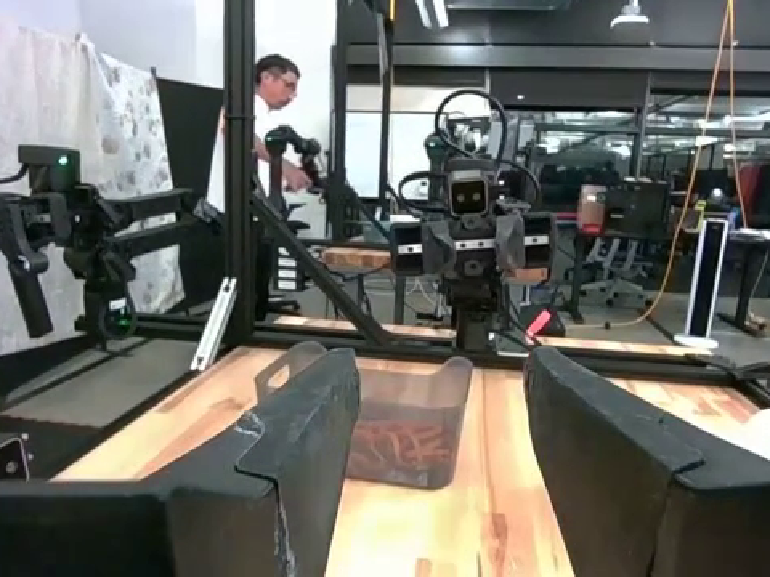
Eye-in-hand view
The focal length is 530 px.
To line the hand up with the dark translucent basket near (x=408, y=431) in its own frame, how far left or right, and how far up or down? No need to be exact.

left by 1 cm and down by 23 cm

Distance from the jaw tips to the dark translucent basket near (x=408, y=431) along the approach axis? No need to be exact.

29 cm

